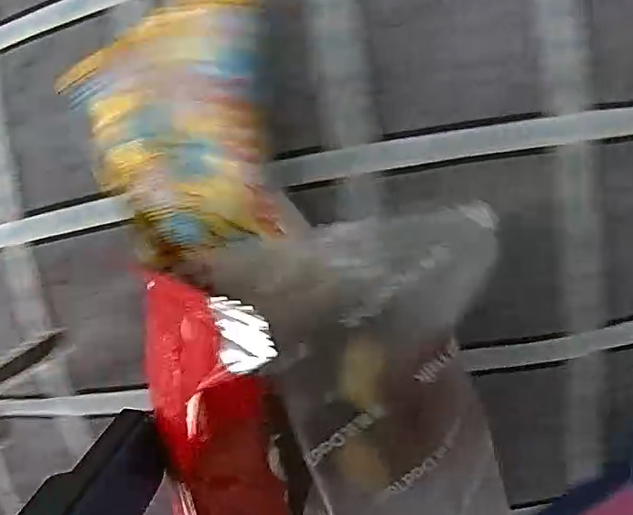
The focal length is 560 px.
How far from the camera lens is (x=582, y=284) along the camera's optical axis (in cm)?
13.3

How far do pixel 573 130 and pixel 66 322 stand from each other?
135 millimetres

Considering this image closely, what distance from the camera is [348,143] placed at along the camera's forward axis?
124 millimetres

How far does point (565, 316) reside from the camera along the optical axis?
135 millimetres

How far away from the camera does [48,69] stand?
0.118m

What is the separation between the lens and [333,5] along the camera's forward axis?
11.5 centimetres

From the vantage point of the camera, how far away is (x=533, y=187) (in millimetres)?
127

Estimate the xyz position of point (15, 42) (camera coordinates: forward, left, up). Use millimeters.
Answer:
(116, 75, 51)

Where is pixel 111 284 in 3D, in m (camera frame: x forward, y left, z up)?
(0.133, 0.051, -0.007)

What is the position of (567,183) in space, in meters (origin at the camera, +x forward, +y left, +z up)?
(0.126, -0.060, 0.018)

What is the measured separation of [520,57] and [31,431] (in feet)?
0.538

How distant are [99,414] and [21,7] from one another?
10.6 cm

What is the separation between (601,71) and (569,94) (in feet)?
0.035

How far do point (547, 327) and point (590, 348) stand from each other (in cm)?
1.5

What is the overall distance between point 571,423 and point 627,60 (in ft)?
0.325

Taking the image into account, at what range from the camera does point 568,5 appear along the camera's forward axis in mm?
115

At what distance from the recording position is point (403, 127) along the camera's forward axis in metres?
0.123

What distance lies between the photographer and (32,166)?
12.4 cm
